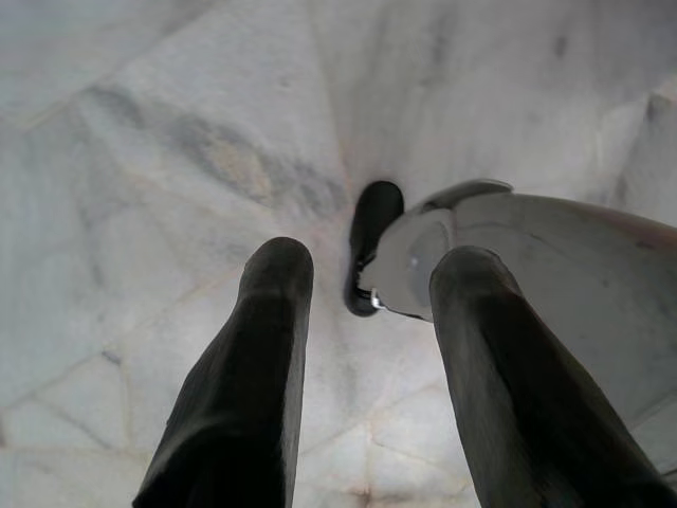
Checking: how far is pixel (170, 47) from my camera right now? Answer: ~55.5 centimetres
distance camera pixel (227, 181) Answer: ~59.4 centimetres
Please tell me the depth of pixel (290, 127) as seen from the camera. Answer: ~58.1 centimetres
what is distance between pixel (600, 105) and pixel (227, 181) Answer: ~53.3 centimetres
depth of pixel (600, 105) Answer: ~59.4 centimetres
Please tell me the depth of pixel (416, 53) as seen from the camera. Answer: ~57.3 centimetres
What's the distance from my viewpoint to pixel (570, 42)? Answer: ~57.5 centimetres
